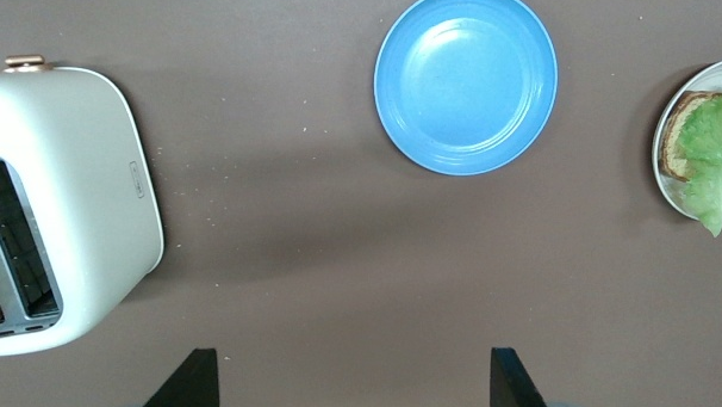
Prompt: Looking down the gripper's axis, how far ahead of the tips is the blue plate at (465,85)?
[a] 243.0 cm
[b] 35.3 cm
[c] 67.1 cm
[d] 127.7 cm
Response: b

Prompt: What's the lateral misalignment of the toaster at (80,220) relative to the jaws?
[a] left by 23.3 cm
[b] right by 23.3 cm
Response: a

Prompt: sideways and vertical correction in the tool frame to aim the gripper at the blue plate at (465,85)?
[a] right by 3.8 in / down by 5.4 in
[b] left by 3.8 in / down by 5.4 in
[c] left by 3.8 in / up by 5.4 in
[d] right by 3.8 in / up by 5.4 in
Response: d

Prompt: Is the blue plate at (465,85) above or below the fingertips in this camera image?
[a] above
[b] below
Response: a

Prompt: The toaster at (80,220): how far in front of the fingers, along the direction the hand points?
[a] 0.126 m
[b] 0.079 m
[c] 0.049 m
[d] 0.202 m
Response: d

